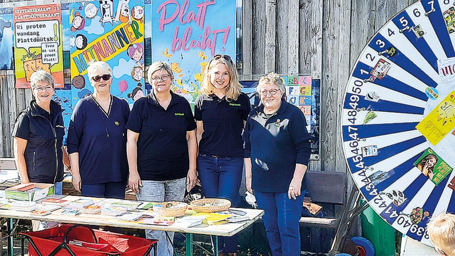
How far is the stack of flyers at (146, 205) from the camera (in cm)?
320.7
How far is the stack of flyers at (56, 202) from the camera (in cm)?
328.1
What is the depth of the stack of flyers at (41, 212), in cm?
303.6
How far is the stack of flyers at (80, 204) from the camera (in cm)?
323.8
